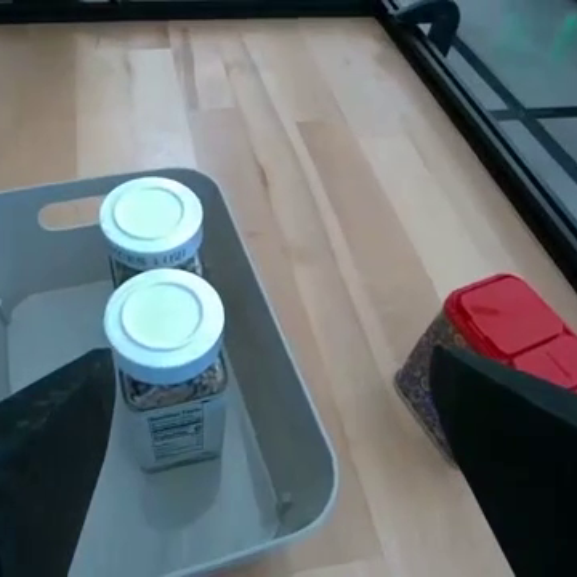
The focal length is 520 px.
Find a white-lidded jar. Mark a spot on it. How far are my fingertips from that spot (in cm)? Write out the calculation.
Where the fingertips would meet: pixel (271, 377), depth ≈ 10.9 cm
White-lidded jar: pixel (151, 209), depth ≈ 22.6 cm
Ahead = object depth - fingertip depth = 22.6 - 10.9 = 11.7 cm
Right of the fingertips ≈ -4.0 cm
Down from the fingertips ≈ -5.3 cm
Total distance = √(ahead² + right² + down²) = √(11.7² + (-4.0)² + (-5.3)²) = 13.5 cm
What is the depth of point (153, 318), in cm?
19.1
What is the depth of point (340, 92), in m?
0.500
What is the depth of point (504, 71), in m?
2.392
